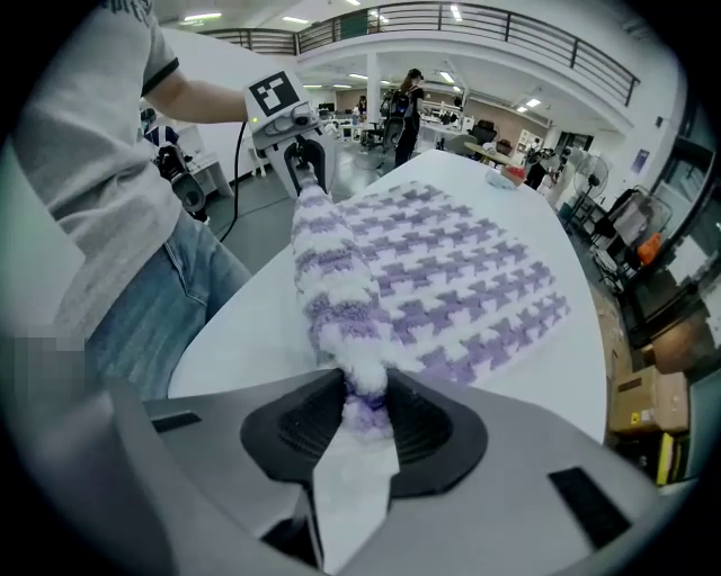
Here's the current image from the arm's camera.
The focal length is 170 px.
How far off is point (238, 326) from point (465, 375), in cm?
25.9 cm

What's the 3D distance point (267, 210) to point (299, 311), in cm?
238.0 cm

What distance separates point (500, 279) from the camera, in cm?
20.5 cm

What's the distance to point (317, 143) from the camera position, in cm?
20.8 cm

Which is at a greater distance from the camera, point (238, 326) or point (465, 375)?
Point (238, 326)

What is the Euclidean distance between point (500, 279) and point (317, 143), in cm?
33.7 cm

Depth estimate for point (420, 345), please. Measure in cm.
15.9 cm

